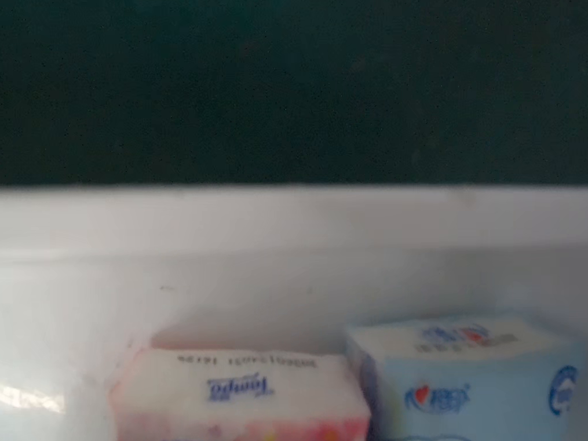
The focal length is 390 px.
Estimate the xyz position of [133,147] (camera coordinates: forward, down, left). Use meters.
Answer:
(0.095, -0.017, 0.041)

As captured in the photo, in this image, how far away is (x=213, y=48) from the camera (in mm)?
100

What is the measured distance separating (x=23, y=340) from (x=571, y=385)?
133 millimetres

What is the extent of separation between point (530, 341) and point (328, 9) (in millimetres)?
91

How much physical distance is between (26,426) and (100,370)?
23mm

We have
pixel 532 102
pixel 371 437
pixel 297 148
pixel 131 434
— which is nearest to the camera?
pixel 131 434

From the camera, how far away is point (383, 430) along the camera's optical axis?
0.087 m

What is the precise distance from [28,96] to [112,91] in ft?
0.064

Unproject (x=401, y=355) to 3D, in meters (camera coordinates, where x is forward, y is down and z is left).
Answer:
(0.091, 0.028, -0.023)

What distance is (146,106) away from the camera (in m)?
0.095

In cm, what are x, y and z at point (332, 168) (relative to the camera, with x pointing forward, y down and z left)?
(11.4, -1.3, -1.0)

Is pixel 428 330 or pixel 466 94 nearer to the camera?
pixel 428 330

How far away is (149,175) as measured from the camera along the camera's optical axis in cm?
9.6

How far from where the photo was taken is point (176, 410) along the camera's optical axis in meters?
0.068

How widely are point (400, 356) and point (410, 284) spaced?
30 millimetres

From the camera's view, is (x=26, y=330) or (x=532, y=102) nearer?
(x=26, y=330)

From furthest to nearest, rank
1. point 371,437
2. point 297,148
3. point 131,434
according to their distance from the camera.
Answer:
point 297,148 > point 371,437 > point 131,434

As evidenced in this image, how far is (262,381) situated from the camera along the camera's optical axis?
8.0 centimetres

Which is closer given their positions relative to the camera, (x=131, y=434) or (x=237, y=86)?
(x=131, y=434)

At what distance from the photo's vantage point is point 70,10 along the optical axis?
8.7 centimetres

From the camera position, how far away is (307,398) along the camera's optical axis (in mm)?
77

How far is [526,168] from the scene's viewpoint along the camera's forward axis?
0.137 metres
